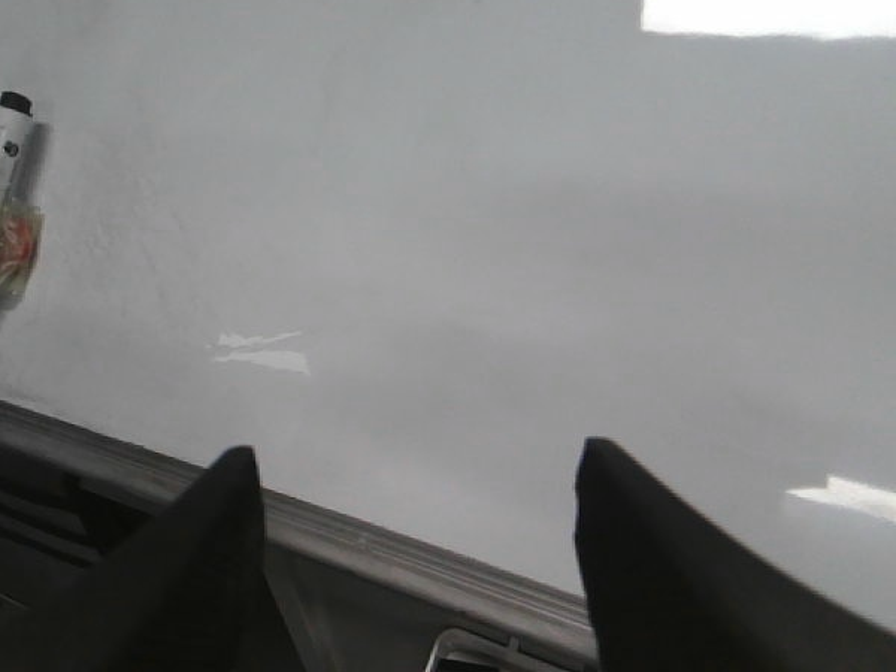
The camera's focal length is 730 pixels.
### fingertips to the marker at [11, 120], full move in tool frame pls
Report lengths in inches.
7.3 inches to the left, then 1.1 inches up, then 9.8 inches forward

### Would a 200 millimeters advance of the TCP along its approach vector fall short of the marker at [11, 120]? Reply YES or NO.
YES

